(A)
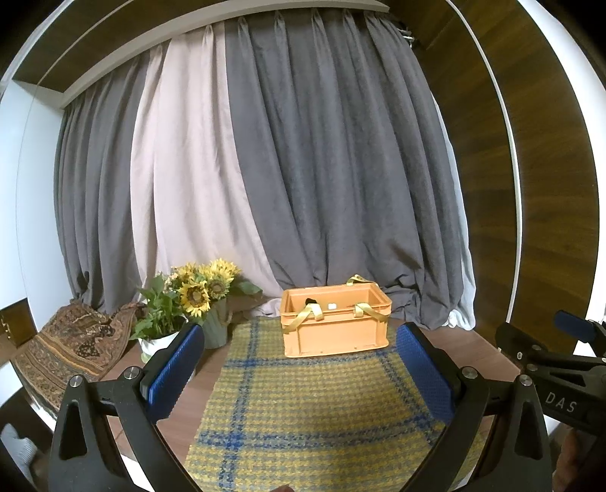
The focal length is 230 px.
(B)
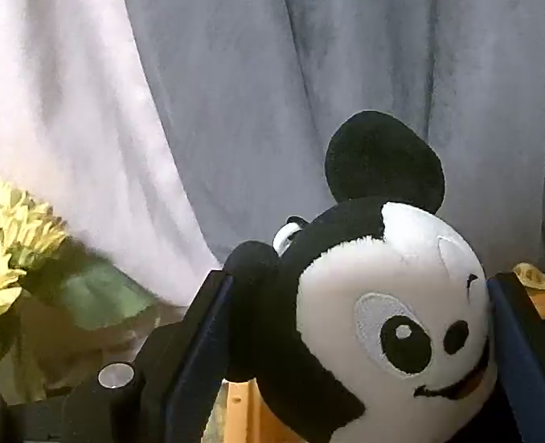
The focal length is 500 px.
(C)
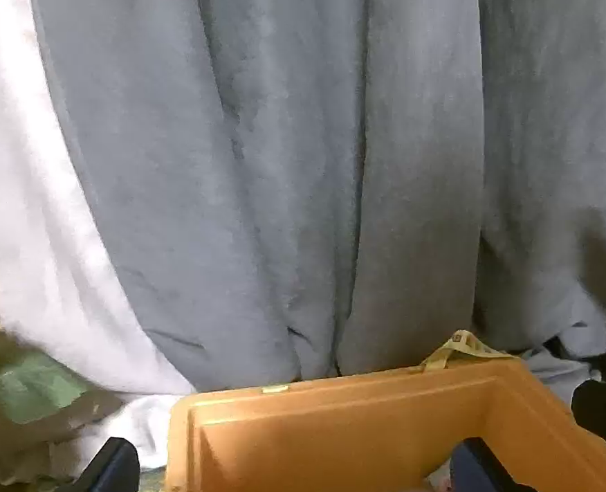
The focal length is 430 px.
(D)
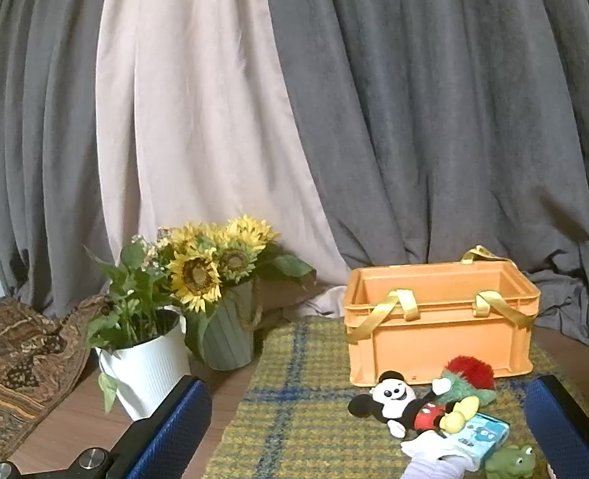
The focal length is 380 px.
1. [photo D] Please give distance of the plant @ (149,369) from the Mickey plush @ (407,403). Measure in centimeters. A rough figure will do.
34 centimeters
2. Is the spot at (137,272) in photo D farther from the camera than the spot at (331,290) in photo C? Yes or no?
Yes
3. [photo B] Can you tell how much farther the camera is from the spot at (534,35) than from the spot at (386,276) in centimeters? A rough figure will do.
20 centimeters
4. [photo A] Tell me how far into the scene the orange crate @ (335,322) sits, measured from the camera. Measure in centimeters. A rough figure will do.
57 centimeters
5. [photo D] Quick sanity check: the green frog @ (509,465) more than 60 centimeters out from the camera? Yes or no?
No
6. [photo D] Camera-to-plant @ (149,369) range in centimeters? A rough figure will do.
47 centimeters
